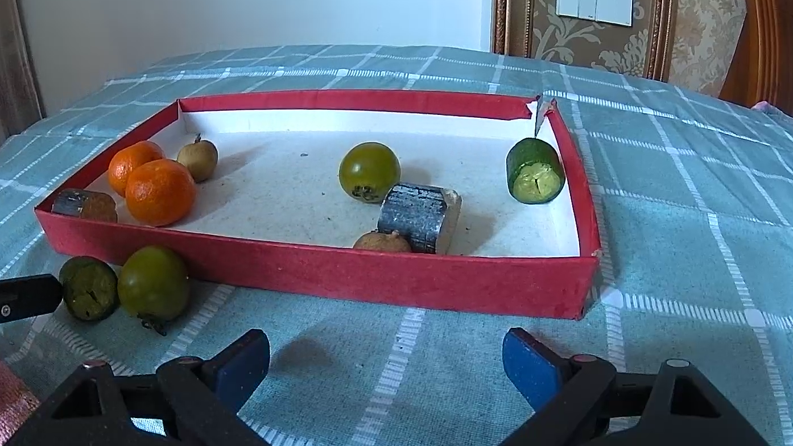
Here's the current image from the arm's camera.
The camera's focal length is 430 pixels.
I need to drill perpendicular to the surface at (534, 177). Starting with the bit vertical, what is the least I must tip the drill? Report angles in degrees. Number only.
80
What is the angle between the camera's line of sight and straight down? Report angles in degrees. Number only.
55
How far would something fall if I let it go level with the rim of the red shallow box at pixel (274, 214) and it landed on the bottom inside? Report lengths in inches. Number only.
1.2
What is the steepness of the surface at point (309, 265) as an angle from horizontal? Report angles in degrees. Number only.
84
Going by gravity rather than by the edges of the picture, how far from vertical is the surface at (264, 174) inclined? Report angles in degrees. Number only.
89
